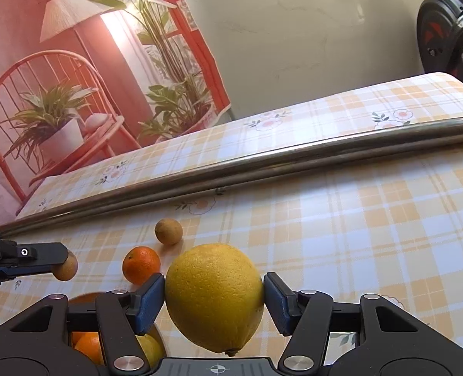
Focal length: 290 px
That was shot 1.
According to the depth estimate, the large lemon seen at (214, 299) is 105 millimetres from the camera.
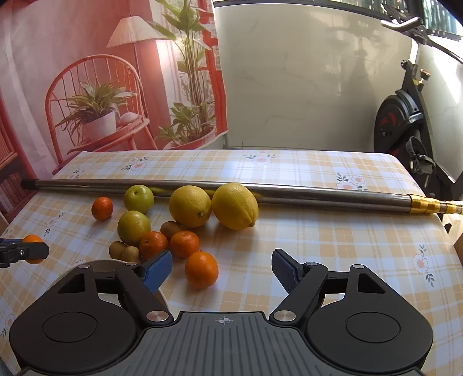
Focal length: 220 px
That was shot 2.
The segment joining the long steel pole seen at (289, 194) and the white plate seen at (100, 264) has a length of 269 millimetres.
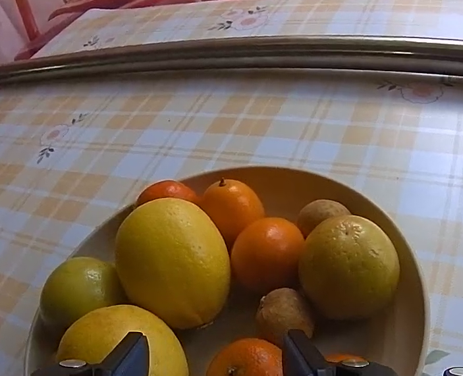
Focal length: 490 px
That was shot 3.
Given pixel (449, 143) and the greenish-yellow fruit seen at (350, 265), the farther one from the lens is pixel (449, 143).
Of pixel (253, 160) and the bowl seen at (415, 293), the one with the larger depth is pixel (253, 160).
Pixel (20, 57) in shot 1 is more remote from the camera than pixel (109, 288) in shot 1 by 323 millimetres.
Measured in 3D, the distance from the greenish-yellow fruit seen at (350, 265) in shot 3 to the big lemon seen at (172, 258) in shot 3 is 77 millimetres.
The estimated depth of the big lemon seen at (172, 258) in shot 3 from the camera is 215 millimetres.
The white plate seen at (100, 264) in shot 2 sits 229 millimetres from the camera.
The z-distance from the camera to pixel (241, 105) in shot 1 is 1397 millimetres.
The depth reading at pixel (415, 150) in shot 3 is 300 millimetres.
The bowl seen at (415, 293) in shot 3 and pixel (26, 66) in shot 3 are 514 millimetres apart.
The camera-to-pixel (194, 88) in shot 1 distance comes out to 1104 millimetres.
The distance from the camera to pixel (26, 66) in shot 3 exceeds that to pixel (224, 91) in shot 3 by 136 millimetres.
